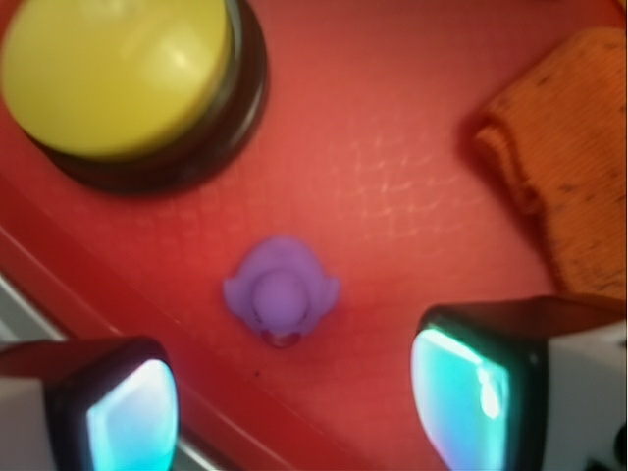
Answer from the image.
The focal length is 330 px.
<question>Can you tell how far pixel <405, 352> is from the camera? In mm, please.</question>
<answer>Around 111 millimeters.</answer>
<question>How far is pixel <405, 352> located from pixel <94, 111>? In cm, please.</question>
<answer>Around 12.2 centimeters.</answer>
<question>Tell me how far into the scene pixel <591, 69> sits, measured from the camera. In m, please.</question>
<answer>It's roughly 0.098 meters from the lens.</answer>
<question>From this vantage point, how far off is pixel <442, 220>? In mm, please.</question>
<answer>It's 112 millimeters away.</answer>
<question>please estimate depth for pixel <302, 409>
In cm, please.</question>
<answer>Approximately 11.1 centimeters.</answer>
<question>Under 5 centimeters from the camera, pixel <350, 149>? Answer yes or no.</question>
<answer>No</answer>
